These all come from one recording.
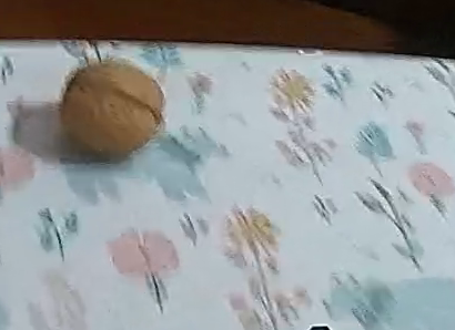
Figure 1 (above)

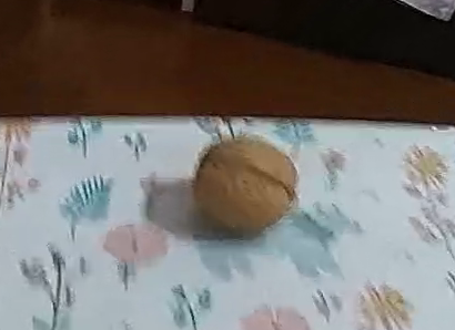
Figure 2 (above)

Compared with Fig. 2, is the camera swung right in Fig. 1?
Yes.

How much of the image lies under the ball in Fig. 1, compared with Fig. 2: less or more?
More.

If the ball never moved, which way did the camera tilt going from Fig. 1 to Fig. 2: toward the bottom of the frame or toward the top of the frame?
Toward the top of the frame.

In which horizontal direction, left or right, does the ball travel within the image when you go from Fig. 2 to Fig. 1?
Left.

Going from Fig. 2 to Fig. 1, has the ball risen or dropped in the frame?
Risen.

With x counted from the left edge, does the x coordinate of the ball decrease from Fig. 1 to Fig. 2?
No.

